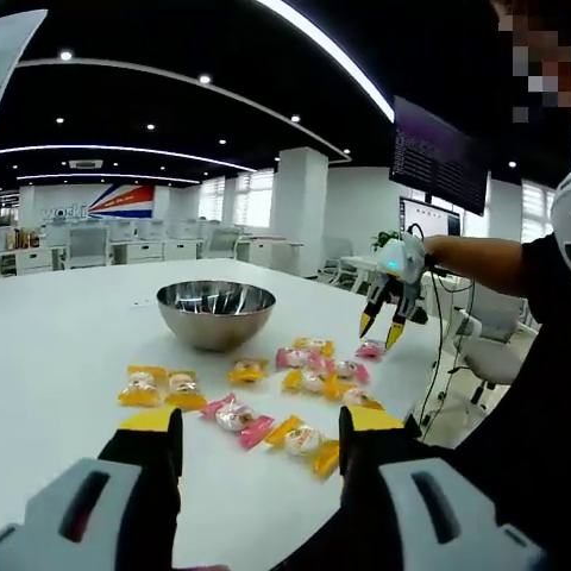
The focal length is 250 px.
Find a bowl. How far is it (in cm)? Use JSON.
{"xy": [218, 324], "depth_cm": 33.1}
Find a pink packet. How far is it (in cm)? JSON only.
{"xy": [231, 413], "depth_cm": 24.3}
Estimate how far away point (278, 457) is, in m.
0.206
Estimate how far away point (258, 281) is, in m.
0.941
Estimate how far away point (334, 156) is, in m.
4.446
